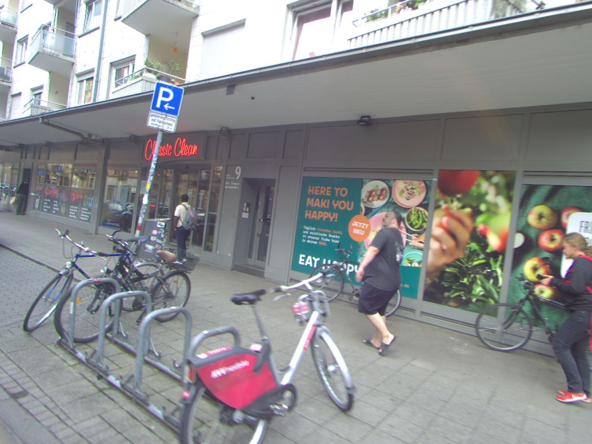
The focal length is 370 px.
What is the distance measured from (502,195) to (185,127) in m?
7.89

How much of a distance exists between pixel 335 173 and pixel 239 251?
10.8 ft

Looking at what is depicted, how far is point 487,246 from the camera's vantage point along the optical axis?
5.45m

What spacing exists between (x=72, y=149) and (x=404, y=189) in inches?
572

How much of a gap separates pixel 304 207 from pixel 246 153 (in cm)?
225

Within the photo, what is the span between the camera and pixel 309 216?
7568 millimetres

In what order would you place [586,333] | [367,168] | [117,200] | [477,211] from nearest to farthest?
[586,333], [477,211], [367,168], [117,200]

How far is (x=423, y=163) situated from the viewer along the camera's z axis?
617 centimetres

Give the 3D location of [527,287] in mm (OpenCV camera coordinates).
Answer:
(2982, 811, 4572)

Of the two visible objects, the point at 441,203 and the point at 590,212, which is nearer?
the point at 590,212

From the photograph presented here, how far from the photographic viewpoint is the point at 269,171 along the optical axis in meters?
8.39

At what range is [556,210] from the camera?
496 centimetres

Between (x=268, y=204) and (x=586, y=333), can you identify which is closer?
(x=586, y=333)

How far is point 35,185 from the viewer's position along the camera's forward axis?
1769 cm

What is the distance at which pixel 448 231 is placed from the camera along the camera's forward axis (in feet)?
19.1

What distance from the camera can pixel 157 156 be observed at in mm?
11119

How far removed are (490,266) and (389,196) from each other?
2.01 metres

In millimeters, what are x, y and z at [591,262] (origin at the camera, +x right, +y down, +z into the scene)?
(2856, 380, 3419)

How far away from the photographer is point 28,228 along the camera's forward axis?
13.3 meters

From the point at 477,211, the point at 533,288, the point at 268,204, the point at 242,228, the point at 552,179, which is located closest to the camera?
the point at 533,288

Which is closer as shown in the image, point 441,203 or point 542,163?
point 542,163

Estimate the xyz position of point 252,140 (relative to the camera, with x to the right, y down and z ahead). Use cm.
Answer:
(-102, -188, 882)

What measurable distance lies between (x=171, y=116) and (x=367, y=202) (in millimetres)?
3619
